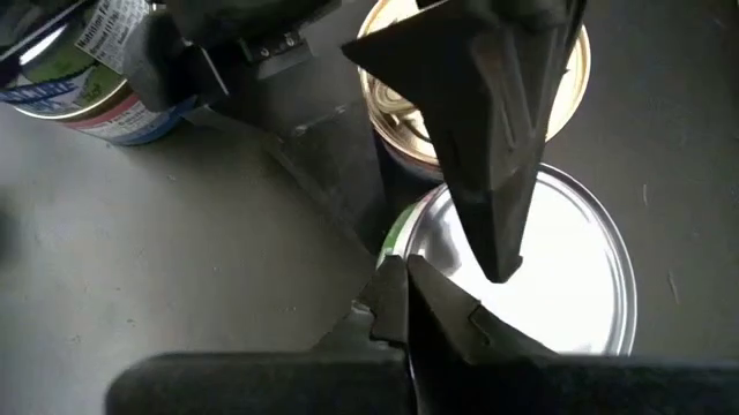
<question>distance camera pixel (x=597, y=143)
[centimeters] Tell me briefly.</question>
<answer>Roughly 17.0 cm.</answer>
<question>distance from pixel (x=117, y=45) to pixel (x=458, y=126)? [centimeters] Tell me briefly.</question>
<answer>~14.3 cm</answer>
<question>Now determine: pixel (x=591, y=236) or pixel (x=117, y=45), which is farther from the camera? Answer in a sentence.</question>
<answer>Pixel (x=117, y=45) lies farther out.</answer>
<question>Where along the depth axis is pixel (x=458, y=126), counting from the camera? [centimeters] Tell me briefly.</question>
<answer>About 8.1 cm.</answer>
